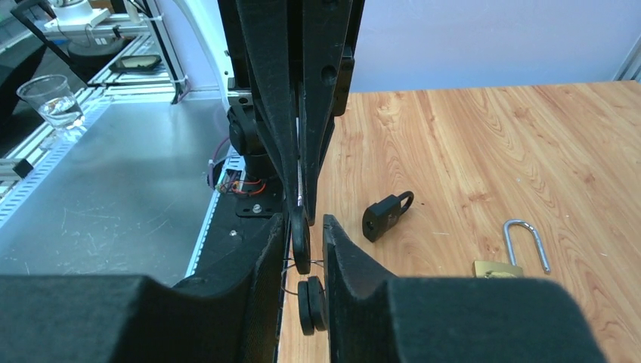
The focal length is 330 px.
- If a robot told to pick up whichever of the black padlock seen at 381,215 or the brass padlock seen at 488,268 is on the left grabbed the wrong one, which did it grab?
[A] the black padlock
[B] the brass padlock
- B
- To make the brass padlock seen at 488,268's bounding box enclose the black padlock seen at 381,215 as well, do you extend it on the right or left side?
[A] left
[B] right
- A
